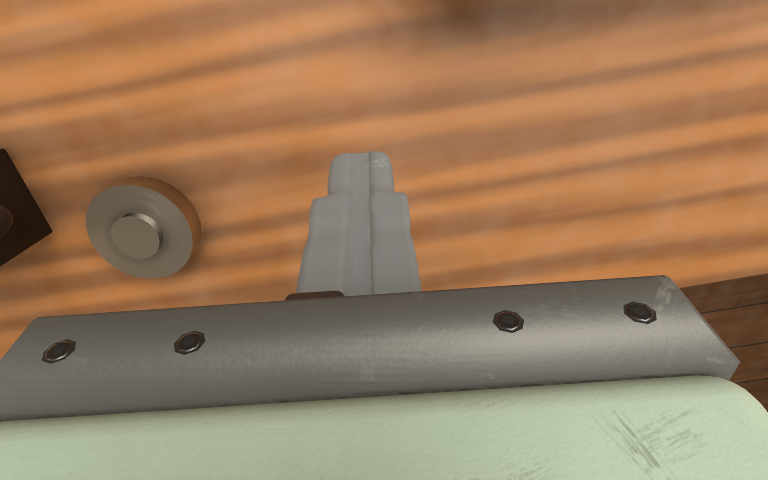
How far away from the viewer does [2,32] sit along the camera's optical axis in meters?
0.345

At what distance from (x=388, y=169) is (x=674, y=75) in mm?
333

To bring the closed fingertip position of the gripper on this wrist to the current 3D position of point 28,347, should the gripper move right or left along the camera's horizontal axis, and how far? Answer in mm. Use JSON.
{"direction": "left", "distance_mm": 49}

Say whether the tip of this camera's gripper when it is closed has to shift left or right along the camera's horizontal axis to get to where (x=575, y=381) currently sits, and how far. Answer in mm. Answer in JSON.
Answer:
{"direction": "right", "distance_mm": 35}

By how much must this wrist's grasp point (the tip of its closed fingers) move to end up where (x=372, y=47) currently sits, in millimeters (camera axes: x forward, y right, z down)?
(189, -1, -126)

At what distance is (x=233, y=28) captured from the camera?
34.5 centimetres

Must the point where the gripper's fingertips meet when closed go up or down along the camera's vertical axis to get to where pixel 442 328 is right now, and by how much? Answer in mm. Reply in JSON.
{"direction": "down", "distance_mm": 36}

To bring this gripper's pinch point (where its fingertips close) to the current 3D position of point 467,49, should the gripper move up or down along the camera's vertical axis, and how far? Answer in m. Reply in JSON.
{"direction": "up", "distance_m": 0.125}

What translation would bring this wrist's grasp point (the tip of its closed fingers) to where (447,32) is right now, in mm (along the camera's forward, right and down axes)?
(185, 56, -135)

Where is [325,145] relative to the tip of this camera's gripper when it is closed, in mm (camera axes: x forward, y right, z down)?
(222, -42, -57)

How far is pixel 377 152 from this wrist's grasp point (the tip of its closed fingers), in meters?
0.012

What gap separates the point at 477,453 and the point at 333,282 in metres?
0.054

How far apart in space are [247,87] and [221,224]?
0.126m

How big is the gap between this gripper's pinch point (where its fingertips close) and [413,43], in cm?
23.0

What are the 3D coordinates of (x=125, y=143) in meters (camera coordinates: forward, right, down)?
(0.383, -0.217, -0.081)

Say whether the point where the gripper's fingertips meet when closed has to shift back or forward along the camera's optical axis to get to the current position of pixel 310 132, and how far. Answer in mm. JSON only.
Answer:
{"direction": "forward", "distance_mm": 217}

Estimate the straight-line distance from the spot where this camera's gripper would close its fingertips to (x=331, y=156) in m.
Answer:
0.235

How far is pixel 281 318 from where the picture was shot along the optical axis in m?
0.075

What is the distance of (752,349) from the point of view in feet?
4.838

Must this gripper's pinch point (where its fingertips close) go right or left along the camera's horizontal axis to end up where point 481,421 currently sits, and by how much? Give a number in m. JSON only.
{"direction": "right", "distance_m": 0.020}
